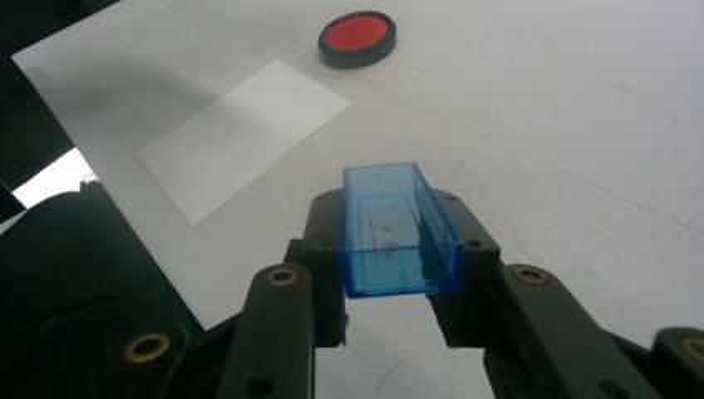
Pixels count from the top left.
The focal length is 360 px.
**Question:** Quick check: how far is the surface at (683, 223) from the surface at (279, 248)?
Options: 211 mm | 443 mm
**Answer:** 211 mm

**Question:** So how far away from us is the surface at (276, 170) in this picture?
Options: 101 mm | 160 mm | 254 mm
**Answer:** 254 mm

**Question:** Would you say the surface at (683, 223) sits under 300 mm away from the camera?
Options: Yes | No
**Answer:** Yes

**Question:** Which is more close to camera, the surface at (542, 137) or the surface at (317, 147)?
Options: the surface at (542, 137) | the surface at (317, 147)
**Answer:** the surface at (542, 137)

